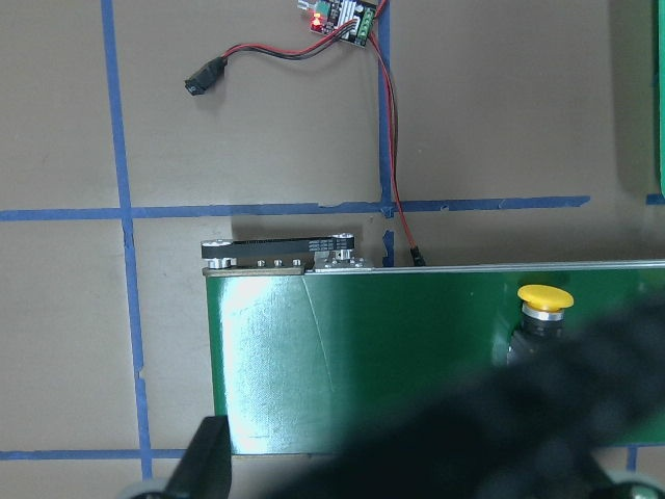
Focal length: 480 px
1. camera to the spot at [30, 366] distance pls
~46.6 cm
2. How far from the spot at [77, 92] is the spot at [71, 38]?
~4.6 cm
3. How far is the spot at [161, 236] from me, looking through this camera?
~44.8 cm
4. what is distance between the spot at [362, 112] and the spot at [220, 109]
~12.6 cm
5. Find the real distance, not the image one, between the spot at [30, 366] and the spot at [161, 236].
~18.5 cm
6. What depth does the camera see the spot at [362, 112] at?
~43.0 cm
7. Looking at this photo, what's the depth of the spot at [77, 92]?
~43.1 cm
